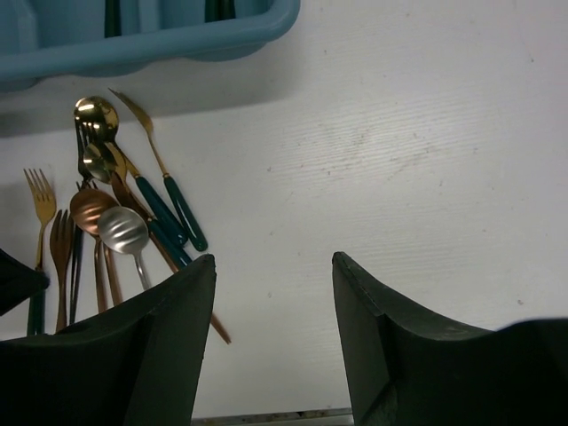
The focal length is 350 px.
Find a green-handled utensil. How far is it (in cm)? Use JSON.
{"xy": [188, 221], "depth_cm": 34.8}
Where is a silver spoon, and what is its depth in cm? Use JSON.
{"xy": [122, 230], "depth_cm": 34.1}
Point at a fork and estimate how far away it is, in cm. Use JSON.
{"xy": [42, 193], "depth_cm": 37.2}
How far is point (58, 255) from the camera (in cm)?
36.6
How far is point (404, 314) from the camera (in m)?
0.081
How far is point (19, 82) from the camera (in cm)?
35.6
